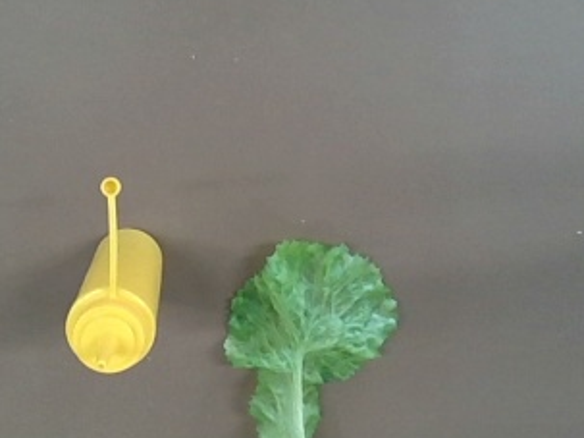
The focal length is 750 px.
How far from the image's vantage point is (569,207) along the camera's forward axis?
55.7 cm

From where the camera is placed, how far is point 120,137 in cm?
50.1

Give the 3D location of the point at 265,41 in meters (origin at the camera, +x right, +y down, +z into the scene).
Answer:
(-0.019, -0.118, 0.501)

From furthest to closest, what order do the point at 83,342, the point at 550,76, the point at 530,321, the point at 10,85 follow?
the point at 530,321 → the point at 550,76 → the point at 10,85 → the point at 83,342

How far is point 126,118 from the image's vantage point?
0.499 m

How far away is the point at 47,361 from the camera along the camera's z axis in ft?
1.732

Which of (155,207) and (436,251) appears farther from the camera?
(436,251)

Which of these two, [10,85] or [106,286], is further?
[10,85]

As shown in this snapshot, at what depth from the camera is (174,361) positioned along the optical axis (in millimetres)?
542

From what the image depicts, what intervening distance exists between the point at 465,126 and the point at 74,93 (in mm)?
269

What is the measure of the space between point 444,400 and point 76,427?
0.279 meters

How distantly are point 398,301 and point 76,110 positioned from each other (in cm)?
26.6

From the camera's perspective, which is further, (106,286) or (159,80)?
(159,80)

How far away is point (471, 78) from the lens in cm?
52.7

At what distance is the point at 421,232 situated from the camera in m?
0.546

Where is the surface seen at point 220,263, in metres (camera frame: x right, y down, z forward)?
(-0.052, 0.032, 0.530)

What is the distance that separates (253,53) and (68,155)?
0.470ft

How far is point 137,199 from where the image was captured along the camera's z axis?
512 millimetres

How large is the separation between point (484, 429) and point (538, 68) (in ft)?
0.887

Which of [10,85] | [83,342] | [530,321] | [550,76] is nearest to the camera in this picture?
[83,342]

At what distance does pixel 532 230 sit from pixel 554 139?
0.066 m

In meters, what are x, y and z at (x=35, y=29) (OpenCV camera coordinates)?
(-0.169, -0.125, 0.478)

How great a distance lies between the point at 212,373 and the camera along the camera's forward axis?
54.8 centimetres
